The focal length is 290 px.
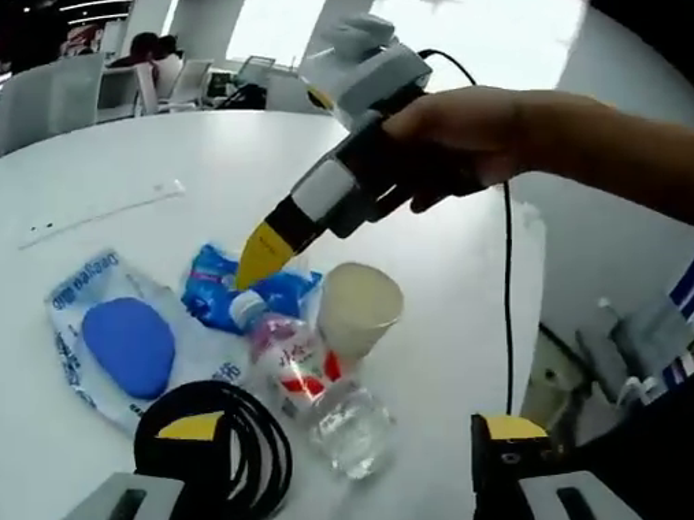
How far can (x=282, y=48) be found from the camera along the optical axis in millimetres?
2912

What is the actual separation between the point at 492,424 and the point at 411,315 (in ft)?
0.863

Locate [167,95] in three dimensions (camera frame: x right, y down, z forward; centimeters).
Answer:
(-144.3, -133.9, 171.7)

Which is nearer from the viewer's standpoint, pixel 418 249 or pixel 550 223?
pixel 418 249

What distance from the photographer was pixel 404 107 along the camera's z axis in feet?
0.492

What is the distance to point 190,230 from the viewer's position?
13.56 inches

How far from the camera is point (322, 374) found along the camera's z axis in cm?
18.9

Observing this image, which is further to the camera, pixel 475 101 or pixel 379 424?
pixel 379 424

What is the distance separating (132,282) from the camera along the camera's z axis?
232mm

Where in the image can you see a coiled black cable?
(233, 446)

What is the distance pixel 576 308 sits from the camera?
1.549m

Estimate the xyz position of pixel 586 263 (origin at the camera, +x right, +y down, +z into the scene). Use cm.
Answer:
(159.9, -1.2, 145.9)

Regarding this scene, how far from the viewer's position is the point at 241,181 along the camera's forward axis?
1.593ft

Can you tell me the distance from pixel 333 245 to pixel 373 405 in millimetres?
235

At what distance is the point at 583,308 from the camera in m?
1.509

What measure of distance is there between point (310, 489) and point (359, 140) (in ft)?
0.762

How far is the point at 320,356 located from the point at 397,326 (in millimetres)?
145
